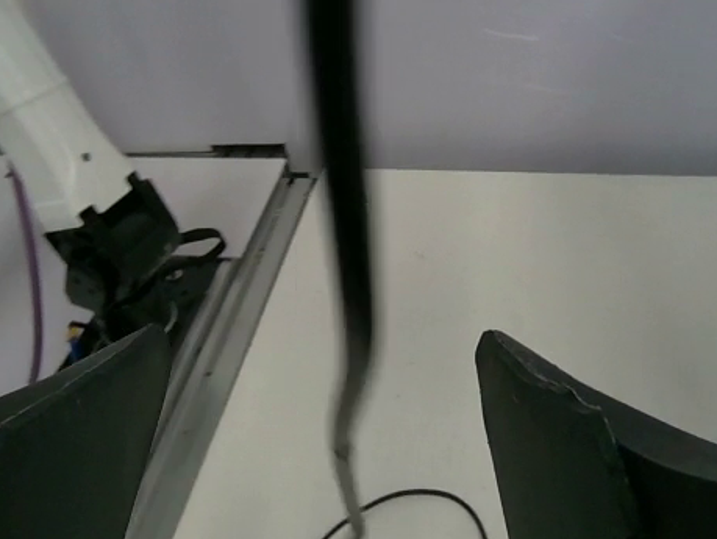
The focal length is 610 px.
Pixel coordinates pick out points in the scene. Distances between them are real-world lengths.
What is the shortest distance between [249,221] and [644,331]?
1.319 ft

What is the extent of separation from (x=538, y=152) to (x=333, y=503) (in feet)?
1.57

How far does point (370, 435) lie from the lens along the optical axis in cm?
44.9

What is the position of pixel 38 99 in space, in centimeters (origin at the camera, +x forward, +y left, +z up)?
(39.4, 20.9, 11.1)

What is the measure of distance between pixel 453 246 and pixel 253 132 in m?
0.31

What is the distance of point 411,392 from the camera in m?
0.47

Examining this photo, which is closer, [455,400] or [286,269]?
[455,400]

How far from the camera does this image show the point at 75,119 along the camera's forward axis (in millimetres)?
414

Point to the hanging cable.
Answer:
[344,202]

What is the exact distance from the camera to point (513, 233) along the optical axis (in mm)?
611

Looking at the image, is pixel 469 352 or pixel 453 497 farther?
pixel 469 352

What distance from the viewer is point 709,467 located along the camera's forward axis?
0.221ft

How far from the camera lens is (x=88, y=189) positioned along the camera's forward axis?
0.42m

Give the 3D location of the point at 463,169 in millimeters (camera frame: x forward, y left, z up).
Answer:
(744, -126, 121)

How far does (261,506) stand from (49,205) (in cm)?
25.5

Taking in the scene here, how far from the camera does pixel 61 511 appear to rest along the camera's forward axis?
9.3 centimetres

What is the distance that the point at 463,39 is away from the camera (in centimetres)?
64.4

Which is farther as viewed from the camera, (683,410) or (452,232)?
(452,232)
